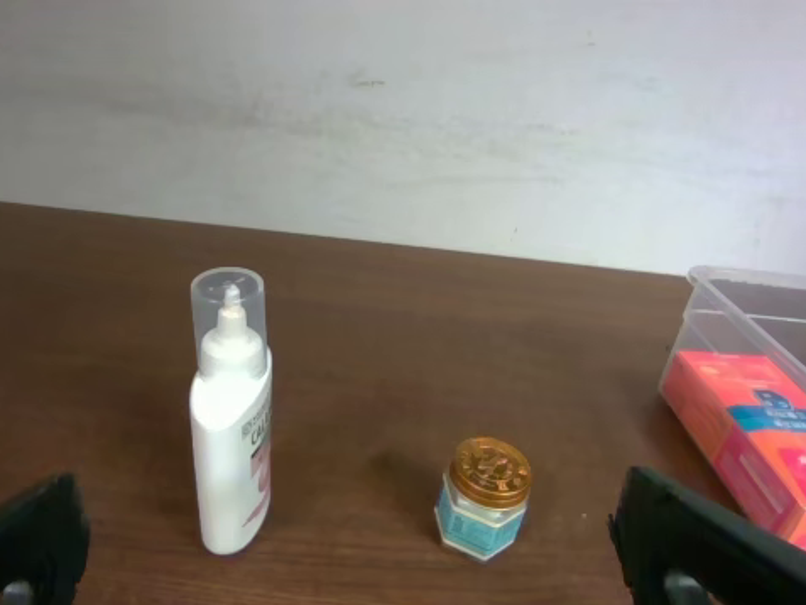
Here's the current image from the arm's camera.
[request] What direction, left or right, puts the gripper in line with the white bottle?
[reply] left
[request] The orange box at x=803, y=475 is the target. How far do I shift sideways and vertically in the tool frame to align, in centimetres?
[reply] right by 24.0, down by 13.9
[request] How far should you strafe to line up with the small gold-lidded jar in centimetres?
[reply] right by 6.0
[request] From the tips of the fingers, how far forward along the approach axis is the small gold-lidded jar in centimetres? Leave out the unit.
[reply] 12.3
